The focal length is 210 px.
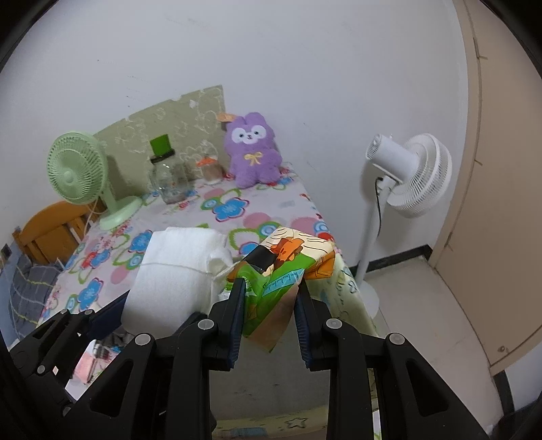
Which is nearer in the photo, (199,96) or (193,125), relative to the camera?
(199,96)

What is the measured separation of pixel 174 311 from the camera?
10.9 centimetres

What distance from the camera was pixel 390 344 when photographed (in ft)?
0.195

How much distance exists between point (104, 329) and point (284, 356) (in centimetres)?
17.5

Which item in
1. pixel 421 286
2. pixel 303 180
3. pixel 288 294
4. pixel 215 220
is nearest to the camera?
pixel 288 294

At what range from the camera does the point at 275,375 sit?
0.559 feet

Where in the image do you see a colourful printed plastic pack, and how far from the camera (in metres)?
(281, 271), 0.110 metres

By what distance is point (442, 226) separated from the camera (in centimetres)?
91.4

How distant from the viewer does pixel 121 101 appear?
1.499 feet

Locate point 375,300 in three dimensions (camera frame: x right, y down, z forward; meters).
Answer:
(0.537, 0.407, 0.919)

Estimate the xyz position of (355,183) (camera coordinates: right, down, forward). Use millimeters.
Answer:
(324, -144, 747)

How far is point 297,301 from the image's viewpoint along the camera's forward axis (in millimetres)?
98

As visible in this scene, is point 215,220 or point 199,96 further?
point 199,96

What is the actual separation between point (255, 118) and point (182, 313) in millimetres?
557

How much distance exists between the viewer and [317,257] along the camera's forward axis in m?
0.109

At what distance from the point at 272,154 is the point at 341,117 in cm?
29.2

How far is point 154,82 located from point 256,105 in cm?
33.1

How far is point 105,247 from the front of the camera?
0.420 metres
